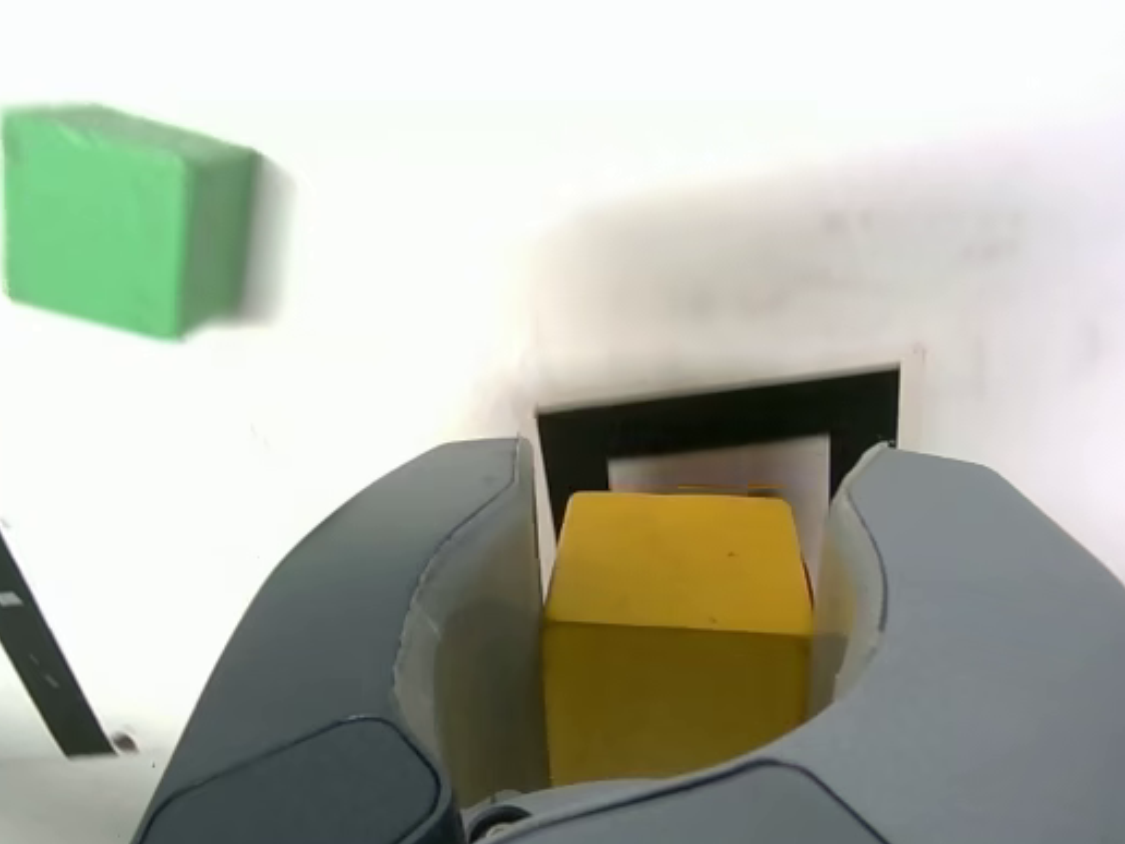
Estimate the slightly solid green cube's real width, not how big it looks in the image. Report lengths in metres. Something like 0.055 m.
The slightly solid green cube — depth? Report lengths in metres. That's 0.176 m.
